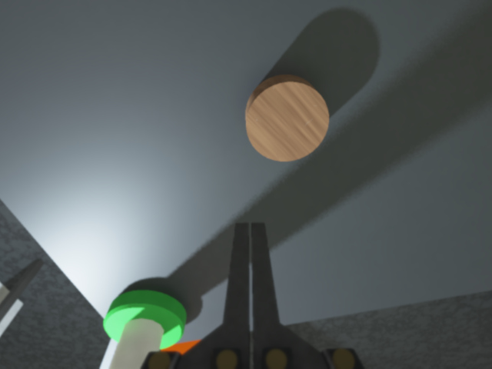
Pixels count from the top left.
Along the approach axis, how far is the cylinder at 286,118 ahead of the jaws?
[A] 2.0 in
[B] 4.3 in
B
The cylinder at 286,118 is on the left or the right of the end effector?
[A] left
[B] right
B
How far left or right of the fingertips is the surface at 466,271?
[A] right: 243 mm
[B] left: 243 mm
A
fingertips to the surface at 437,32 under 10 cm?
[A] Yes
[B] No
B
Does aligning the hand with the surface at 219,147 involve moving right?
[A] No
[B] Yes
A
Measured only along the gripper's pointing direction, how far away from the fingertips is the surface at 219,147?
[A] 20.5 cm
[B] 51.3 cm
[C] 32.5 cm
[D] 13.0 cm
D
